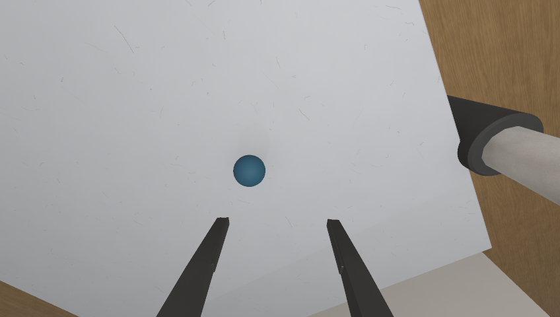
- The ball at (249, 170): less than 38 cm from camera?
- yes
- What distance separates the point at (391, 120) from the camera?
- approx. 26.3 cm
- So how far away from us is the point at (382, 0) in this picture?
- approx. 20.6 cm
- How far do you reckon the ball at (249, 170) is from the point at (47, 99)?
- approx. 26.0 cm
- Range to the point at (330, 162)?
- approx. 29.1 cm
- Assess if the point at (366, 264) is at a larger distance from the camera than the point at (469, 39).
- no
- From the camera, how far is the point at (119, 310)?
- approx. 45.3 cm
